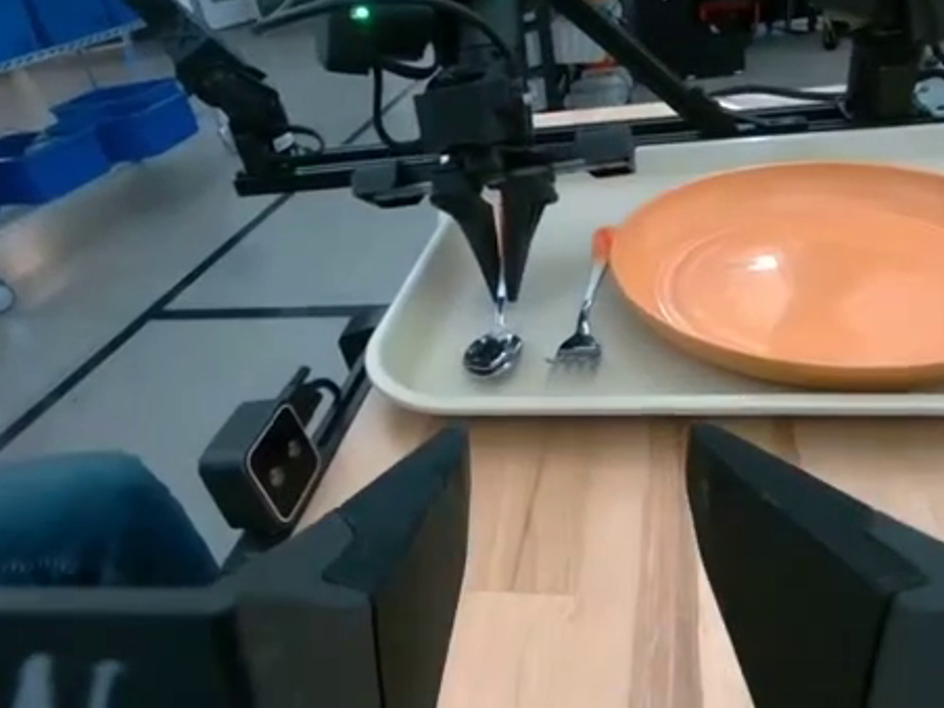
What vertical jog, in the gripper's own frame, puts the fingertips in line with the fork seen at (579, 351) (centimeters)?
down: 8.8cm
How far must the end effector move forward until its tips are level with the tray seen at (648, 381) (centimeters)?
22.9cm
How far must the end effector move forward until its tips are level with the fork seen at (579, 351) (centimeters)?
25.7cm
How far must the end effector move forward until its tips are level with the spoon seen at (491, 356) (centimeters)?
26.2cm
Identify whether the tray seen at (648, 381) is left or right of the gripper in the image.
right
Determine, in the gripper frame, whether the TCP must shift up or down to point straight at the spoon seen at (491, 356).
down
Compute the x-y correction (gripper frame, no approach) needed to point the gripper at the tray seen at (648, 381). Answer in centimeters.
right: 5.9cm and down: 9.3cm
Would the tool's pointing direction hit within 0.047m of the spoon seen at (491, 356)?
no
